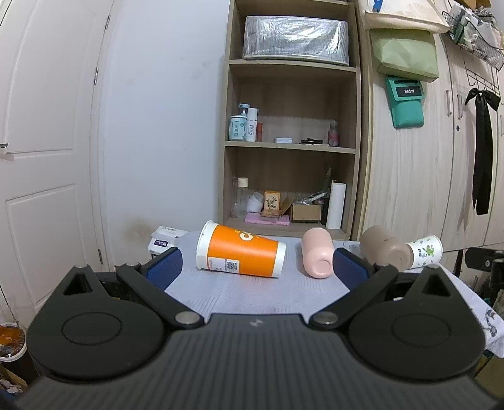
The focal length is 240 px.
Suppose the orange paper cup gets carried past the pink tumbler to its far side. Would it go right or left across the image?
right
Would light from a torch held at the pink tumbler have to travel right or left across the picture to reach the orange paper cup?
left
